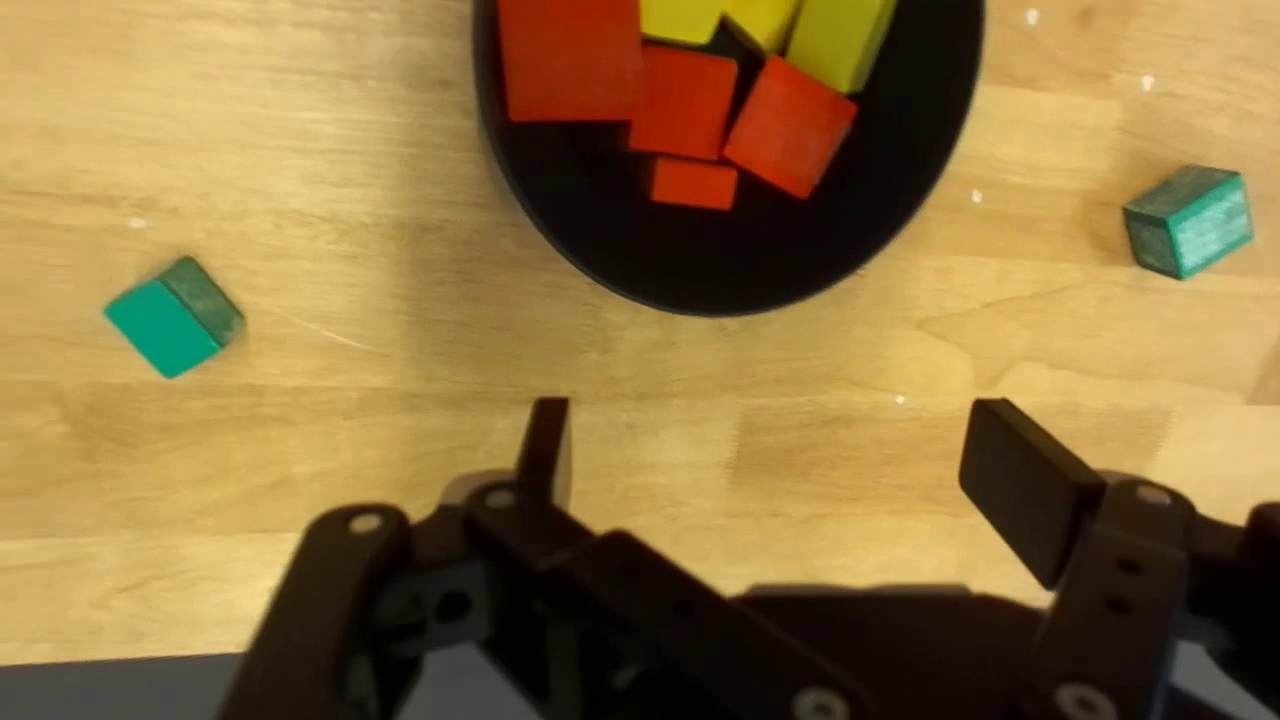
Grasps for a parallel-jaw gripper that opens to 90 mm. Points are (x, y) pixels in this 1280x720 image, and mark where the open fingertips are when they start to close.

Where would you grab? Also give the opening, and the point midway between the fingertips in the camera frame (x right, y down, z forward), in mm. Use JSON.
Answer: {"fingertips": [[106, 285], [267, 321]], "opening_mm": 56, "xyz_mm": [-176, -23, 285]}

